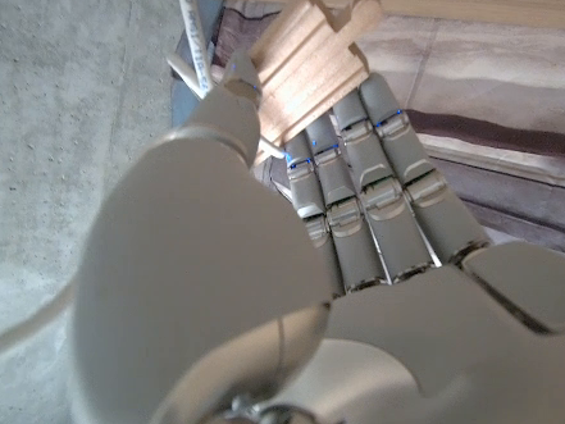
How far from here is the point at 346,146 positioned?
0.124 m

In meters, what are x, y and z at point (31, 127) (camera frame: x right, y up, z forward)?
(-0.540, 0.168, 0.697)

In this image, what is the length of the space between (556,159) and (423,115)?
0.196 m

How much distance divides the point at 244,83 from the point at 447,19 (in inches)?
20.24

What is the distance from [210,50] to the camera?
829mm

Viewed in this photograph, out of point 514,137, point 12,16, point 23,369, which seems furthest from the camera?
point 23,369

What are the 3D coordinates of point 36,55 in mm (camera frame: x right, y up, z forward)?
(-502, 296, 662)

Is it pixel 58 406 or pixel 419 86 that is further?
pixel 58 406

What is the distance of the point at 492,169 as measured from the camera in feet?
1.268

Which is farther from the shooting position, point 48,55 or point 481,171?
point 48,55

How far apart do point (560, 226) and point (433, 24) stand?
35.5 cm

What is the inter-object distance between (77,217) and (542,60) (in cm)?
103.5

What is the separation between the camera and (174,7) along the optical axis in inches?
31.39

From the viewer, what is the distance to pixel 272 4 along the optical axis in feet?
2.343

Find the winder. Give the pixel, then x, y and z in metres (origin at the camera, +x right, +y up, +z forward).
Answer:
(317, 42), at (0.015, 0.063, 0.115)

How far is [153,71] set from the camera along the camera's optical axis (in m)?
0.818

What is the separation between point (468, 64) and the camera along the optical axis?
427 millimetres

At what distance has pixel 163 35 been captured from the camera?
2.632ft
